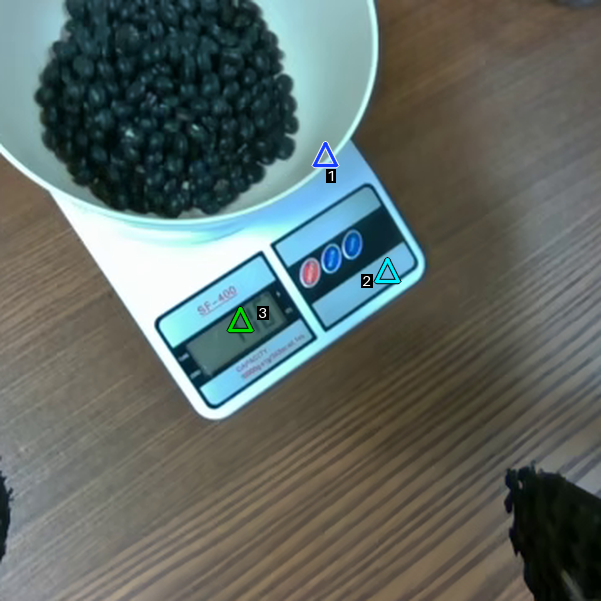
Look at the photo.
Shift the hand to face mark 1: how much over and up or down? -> right by 22 mm, up by 29 mm
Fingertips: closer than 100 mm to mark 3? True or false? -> false
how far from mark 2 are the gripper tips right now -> 222 mm
